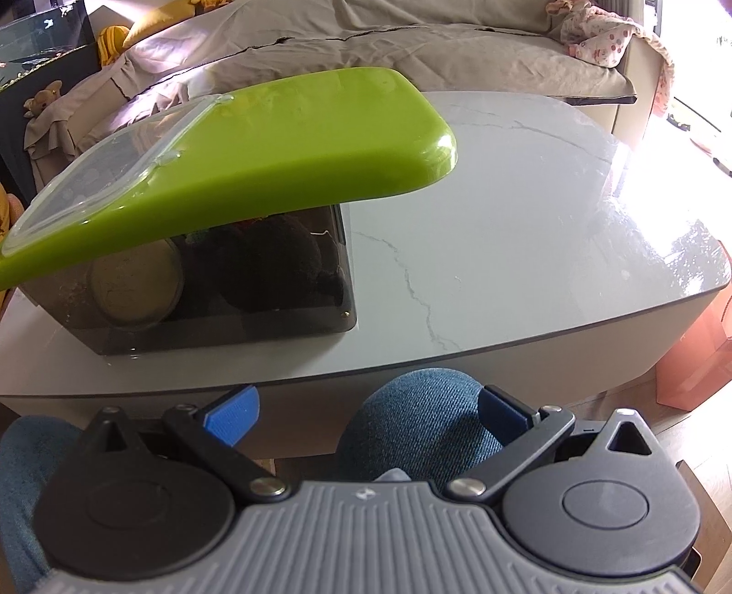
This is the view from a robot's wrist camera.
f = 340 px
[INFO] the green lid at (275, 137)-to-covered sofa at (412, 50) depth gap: 66.9 centimeters
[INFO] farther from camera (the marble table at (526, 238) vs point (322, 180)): the marble table at (526, 238)
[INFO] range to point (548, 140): 44.0 centimeters
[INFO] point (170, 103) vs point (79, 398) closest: point (79, 398)
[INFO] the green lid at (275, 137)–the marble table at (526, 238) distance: 26.1 centimeters
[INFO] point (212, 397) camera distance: 24.5 centimeters
